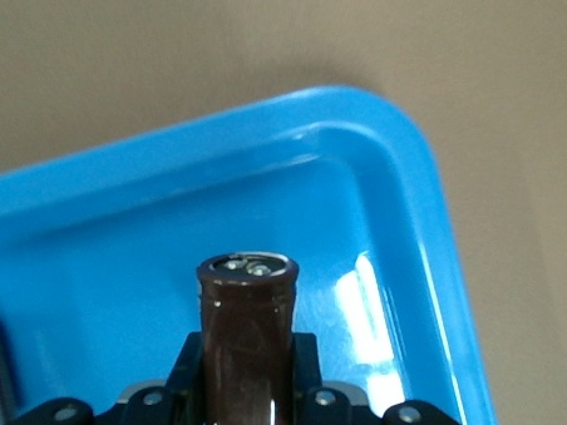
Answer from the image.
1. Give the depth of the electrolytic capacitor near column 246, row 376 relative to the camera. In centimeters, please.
Its depth is about 13.9 centimeters.
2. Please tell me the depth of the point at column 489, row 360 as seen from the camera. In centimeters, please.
Around 20.7 centimeters.
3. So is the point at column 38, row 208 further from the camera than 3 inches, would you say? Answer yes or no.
yes
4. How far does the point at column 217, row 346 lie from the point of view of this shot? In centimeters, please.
13.8 centimeters or so.
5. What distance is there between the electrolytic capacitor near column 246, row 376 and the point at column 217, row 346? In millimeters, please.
Roughly 12 millimeters in a straight line.
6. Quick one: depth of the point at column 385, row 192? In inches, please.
6.9 inches from the camera.
